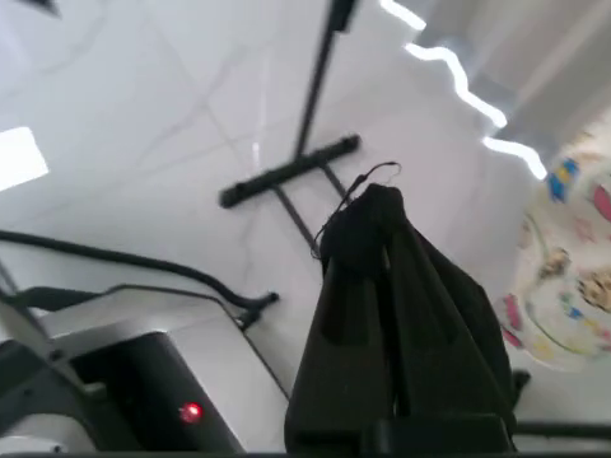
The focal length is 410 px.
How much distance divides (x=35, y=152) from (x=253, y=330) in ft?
2.166

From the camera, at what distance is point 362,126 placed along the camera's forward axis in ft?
3.788

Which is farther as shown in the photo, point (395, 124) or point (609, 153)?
point (395, 124)

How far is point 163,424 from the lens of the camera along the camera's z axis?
1.957 ft

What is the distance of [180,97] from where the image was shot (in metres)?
1.109

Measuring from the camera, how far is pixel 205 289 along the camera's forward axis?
3.045 ft

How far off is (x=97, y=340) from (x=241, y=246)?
1.362 feet

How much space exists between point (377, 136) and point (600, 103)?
0.557 meters

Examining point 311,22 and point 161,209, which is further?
point 311,22

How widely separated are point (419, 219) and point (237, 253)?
0.477 meters

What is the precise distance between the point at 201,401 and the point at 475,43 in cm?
116.8

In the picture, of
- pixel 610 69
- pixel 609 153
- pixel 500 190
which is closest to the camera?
pixel 609 153

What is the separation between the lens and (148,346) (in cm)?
63.0

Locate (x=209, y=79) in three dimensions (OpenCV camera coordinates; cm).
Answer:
(-25.9, -40.7, 113.9)

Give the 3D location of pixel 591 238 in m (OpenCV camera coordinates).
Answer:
(0.227, 0.008, 0.309)

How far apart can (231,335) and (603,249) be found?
52.5cm

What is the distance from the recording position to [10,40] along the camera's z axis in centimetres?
110.6

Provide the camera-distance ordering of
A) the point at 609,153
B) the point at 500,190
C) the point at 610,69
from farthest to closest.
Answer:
the point at 500,190 → the point at 610,69 → the point at 609,153

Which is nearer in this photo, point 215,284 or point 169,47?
point 215,284

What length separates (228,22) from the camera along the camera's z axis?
1216 mm

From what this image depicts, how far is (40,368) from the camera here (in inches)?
14.48

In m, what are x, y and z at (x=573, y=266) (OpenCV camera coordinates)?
(0.216, 0.030, 0.314)

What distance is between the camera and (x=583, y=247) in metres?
0.313
